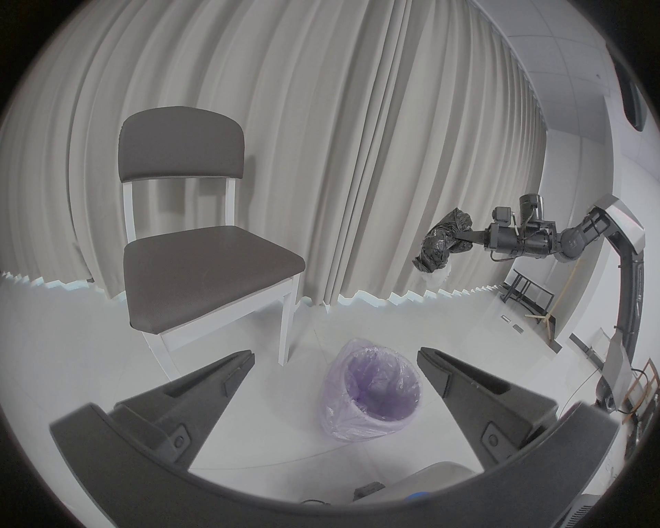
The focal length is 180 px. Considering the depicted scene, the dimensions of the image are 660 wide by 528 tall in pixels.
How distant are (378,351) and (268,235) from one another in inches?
24.37

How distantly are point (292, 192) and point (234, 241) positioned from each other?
367 millimetres

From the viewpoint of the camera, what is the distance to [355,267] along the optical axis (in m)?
0.989

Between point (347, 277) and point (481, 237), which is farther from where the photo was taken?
point (347, 277)

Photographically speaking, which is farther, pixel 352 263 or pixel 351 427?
pixel 352 263

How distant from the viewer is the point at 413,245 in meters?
1.071

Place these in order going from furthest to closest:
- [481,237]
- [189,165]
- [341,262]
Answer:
1. [341,262]
2. [189,165]
3. [481,237]

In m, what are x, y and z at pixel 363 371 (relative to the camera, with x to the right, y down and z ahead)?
(0.099, 0.322, 0.484)

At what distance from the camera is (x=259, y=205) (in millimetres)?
658

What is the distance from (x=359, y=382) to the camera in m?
0.493

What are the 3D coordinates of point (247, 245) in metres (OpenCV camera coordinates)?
(-0.218, -0.052, 0.439)

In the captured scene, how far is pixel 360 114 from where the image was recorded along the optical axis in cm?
58.3

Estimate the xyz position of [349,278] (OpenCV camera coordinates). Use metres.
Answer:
(0.106, 0.077, 1.024)

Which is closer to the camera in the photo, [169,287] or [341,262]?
[169,287]

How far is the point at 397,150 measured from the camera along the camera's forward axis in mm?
745

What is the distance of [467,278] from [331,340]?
1572mm

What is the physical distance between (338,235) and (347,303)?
0.469 meters

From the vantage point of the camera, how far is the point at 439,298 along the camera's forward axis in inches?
56.28

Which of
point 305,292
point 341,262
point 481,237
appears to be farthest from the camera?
point 305,292

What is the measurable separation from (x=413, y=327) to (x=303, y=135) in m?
1.152

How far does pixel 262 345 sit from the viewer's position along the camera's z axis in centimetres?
67.1

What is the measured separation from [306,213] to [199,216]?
435 mm

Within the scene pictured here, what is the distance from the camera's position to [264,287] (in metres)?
0.338
